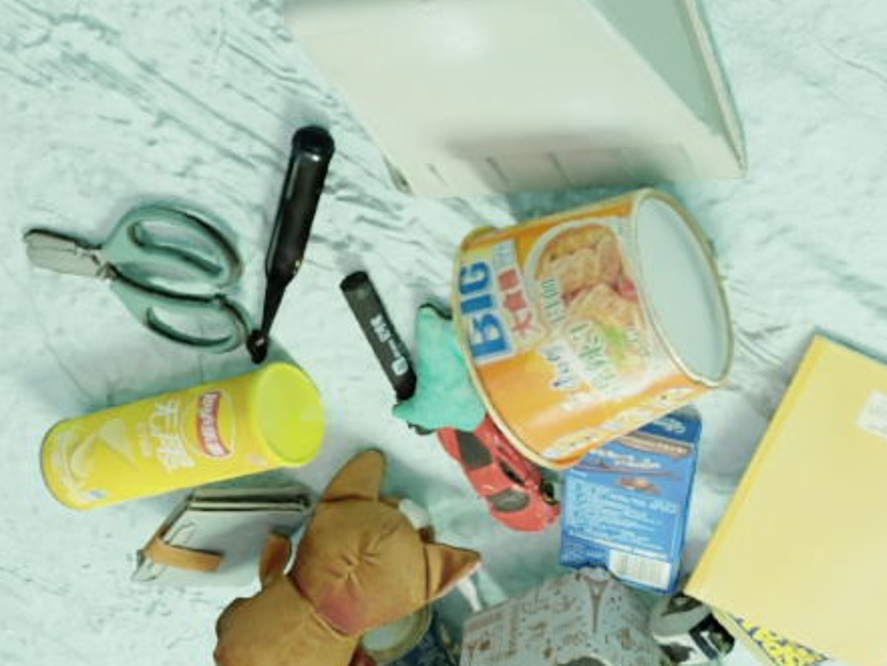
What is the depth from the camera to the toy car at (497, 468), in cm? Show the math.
Edge pixels: (454, 428), (530, 533)
Real size parallel to the image plane ≈ 8.8 cm
Apparent size = √((530 - 454)² + (533 - 428)²) = 130 px
Focal length ≈ 1850 px
Distance from the camera = focal length × real size / apparent size = 1850 × 8.8 / 130 = 125.2 cm
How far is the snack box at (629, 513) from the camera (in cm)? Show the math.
Edge pixels: (663, 415), (663, 593)
Real size parallel to the image plane ≈ 12.0 cm
Apparent size = 593 - 415 = 178 px
Distance from the camera = focal length × real size / apparent size = 1850 × 12.0 / 178 = 124.7 cm
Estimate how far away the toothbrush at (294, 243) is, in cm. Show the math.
Edge pixels: (317, 125), (261, 363)
Real size parallel to the image plane ≈ 15.5 cm
Apparent size = √((317 - 261)² + (363 - 125)²) = 244 px
Distance from the camera = focal length × real size / apparent size = 1850 × 15.5 / 244 = 117.5 cm
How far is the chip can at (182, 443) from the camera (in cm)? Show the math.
Edge pixels: (43, 474), (323, 405)
Real size parallel to the image plane ≈ 20.3 cm
Apparent size = √((323 - 43)² + (474 - 405)²) = 288 px
Distance from the camera = focal length × real size / apparent size = 1850 × 20.3 / 288 = 130.4 cm
